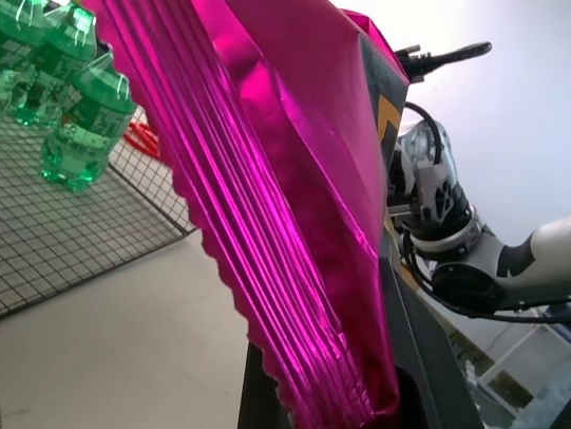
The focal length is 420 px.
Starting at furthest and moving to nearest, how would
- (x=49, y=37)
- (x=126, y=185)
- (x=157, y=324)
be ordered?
(x=126, y=185) → (x=49, y=37) → (x=157, y=324)

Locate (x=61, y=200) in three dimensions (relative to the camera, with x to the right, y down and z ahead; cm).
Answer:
(-21.0, -1.3, 39.2)

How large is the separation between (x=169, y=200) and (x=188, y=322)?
197mm

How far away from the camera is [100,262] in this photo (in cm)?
35.8

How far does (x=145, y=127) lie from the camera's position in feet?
2.09

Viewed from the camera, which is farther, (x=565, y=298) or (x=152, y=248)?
(x=152, y=248)

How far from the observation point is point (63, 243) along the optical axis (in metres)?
0.35

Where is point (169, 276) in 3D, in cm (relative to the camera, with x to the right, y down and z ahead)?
(-11.2, 6.0, 40.5)

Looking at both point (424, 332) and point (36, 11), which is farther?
point (36, 11)

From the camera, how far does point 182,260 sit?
44.0 centimetres

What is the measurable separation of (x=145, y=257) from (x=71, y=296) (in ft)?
0.32

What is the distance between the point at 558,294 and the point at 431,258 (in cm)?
11.1

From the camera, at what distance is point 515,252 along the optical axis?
0.38 m

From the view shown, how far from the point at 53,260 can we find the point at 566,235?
1.351 ft

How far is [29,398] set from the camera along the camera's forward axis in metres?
0.24

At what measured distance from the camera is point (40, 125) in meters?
0.46

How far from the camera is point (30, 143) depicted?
1.423ft

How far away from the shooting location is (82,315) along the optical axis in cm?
30.5

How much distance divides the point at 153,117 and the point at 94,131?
367 mm

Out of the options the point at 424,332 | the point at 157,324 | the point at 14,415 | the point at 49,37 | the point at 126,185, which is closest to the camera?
the point at 424,332

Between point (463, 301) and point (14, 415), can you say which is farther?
point (463, 301)

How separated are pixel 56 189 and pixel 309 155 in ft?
1.34

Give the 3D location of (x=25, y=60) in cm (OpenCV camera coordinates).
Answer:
(-23.7, -14.0, 37.6)
